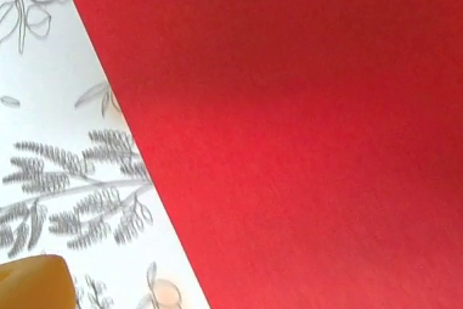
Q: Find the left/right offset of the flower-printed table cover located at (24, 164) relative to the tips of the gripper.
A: Left: 8.7 cm
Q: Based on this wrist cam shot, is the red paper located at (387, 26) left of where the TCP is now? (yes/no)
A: No
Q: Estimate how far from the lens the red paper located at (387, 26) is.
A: 11.2 cm
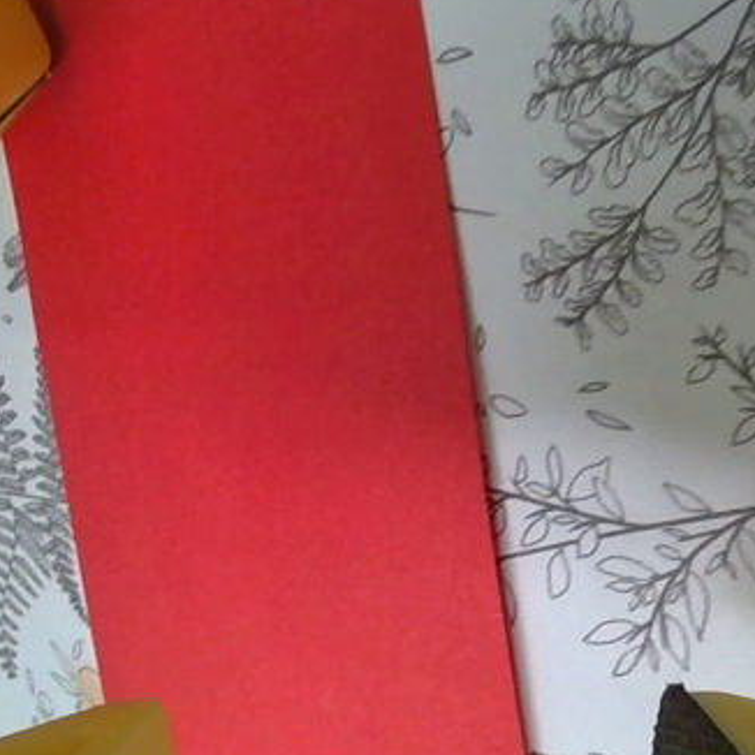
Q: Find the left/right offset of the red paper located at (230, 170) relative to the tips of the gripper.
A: Left: 2.8 cm
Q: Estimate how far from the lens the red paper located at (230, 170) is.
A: 13.8 cm
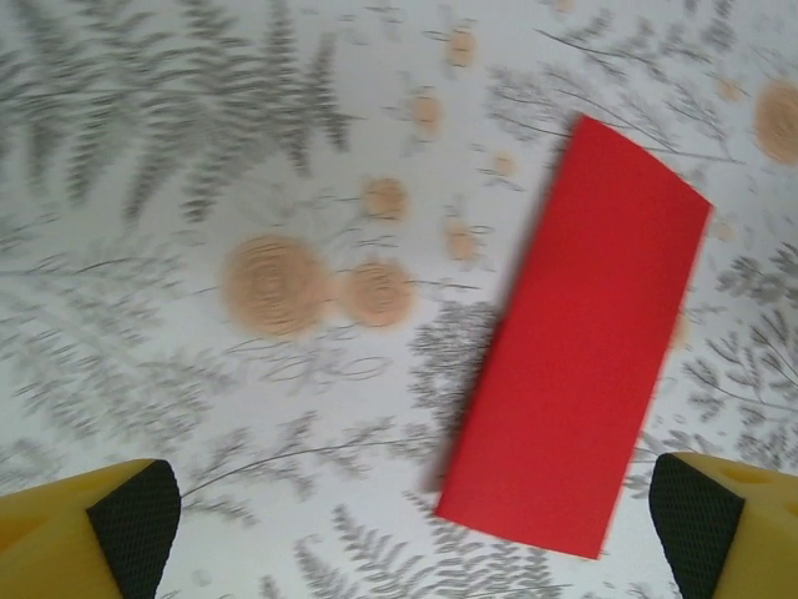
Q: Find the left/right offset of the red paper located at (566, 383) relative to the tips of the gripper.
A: Right: 7.4 cm
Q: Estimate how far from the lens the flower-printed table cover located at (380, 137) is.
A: 20.4 cm
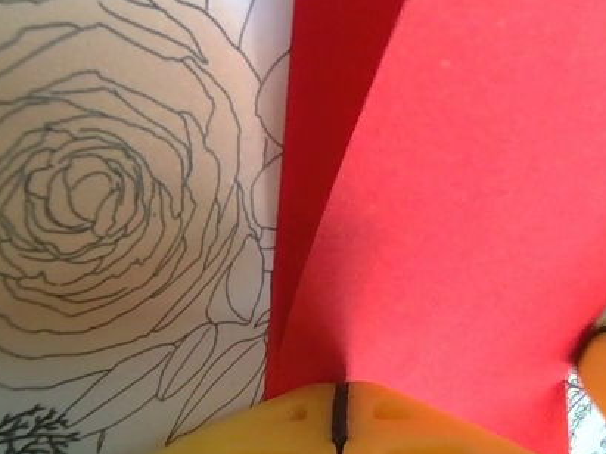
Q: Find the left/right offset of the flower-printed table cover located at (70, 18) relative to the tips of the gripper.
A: Left: 2.5 cm
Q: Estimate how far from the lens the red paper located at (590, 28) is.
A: 9.0 cm
